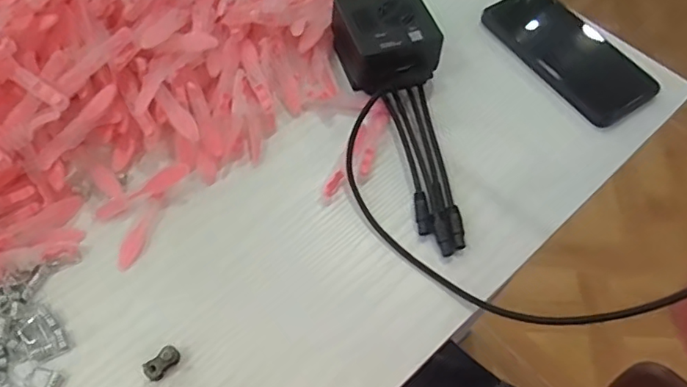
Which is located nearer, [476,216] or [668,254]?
[476,216]

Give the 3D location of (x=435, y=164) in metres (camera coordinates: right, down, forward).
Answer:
(0.072, -0.022, 0.423)

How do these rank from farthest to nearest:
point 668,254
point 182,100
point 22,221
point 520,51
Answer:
1. point 668,254
2. point 520,51
3. point 182,100
4. point 22,221

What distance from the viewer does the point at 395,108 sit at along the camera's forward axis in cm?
44.9

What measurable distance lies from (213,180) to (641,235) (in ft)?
4.24

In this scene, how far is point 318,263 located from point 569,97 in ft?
0.88

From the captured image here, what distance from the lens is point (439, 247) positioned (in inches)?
15.30

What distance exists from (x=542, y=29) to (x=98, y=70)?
0.39 metres

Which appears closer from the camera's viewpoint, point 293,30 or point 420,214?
point 420,214

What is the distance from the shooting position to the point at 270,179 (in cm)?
42.0

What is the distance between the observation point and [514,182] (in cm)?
42.5

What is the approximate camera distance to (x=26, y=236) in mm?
370

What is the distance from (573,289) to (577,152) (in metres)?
0.83

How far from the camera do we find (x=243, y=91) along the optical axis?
43.0cm

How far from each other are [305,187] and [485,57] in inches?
8.58

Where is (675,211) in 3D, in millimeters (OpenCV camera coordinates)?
(856, 47, 1402)

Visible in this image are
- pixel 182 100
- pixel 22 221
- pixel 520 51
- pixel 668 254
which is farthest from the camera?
pixel 668 254

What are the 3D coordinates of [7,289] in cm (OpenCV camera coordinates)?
(-22.9, 6.6, 35.3)

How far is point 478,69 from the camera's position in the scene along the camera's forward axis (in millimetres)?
491

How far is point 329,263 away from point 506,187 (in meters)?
0.15

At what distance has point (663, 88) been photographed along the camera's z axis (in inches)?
18.73

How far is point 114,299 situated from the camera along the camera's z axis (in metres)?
0.36
